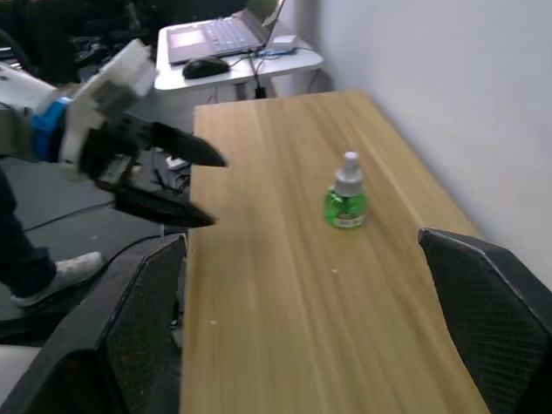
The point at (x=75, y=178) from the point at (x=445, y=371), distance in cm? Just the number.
31.9
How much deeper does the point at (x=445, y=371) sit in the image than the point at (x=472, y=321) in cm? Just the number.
16.9
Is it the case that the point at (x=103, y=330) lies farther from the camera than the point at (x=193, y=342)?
No.
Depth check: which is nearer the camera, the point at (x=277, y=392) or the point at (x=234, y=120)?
point at (x=277, y=392)
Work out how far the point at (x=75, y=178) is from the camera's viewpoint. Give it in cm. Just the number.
26.7
